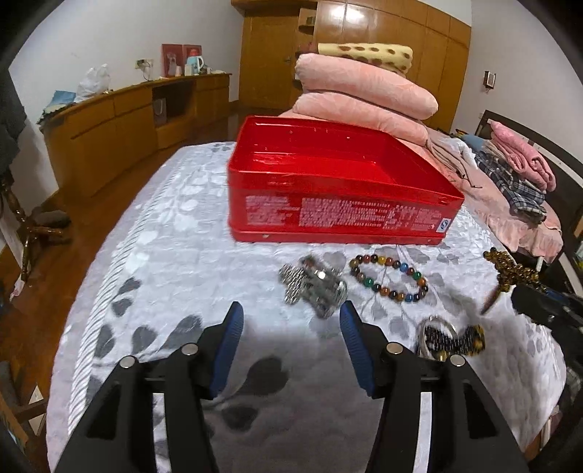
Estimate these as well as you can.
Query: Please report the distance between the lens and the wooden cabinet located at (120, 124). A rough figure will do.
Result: 98 centimeters, roughly.
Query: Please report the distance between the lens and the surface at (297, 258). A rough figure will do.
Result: 19 centimeters, roughly.
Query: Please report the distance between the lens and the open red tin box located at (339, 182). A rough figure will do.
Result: 16 centimeters, roughly.
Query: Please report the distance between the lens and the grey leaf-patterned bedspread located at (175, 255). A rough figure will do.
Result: 18 centimeters, roughly.
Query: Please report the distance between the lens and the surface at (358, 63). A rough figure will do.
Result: 67 centimeters, roughly.
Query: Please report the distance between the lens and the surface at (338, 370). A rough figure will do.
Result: 12 centimeters, roughly.
